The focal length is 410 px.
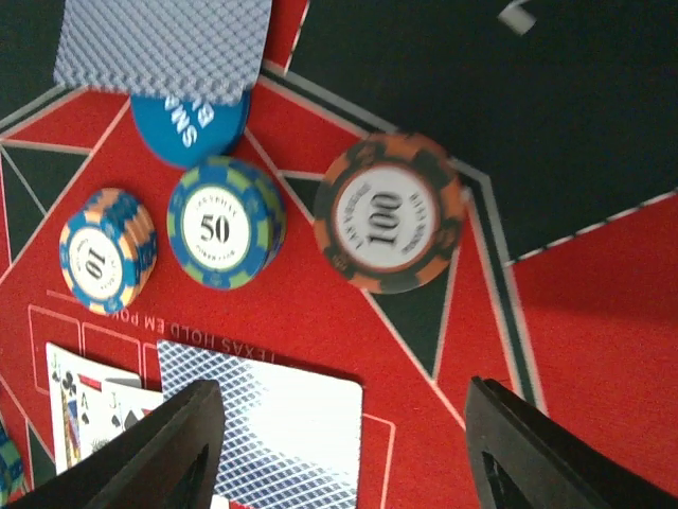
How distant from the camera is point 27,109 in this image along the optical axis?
175 mm

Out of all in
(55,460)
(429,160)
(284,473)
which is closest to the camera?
(429,160)

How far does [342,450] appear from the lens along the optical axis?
14.4 cm

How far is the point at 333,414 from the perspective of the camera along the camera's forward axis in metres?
0.14

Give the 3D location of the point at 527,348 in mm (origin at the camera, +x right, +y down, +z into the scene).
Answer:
(53, 26, 115)

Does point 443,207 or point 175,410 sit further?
point 443,207

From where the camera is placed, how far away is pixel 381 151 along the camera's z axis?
0.10 m

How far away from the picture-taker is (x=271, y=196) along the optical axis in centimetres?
13.0

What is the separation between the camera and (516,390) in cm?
11.9

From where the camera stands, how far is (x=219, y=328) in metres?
0.16

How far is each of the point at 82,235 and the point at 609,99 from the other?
0.574 feet

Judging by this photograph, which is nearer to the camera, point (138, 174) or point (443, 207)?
point (443, 207)

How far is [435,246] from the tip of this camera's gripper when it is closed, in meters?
0.04

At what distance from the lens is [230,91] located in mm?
127

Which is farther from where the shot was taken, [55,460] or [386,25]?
[55,460]

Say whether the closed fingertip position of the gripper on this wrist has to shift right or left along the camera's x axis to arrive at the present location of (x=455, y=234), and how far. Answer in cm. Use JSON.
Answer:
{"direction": "right", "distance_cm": 2.7}

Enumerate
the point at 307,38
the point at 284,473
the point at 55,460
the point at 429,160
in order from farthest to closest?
the point at 55,460, the point at 284,473, the point at 307,38, the point at 429,160

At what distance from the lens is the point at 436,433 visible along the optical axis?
0.428 ft

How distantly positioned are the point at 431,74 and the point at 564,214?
2.00 inches

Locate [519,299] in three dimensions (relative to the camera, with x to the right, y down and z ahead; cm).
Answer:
(5.0, 1.2, 11.4)

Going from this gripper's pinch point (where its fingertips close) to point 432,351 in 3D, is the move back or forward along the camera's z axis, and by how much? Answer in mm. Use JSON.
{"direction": "forward", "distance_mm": 31}

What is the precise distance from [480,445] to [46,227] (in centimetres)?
19.5

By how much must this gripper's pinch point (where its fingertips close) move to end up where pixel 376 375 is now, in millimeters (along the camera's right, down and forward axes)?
(11, 5, 40)

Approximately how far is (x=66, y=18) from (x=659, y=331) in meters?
0.22

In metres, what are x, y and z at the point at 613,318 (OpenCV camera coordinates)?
(0.071, 0.017, 0.106)

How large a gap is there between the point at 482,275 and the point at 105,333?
0.16m

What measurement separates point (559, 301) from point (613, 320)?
0.044 ft
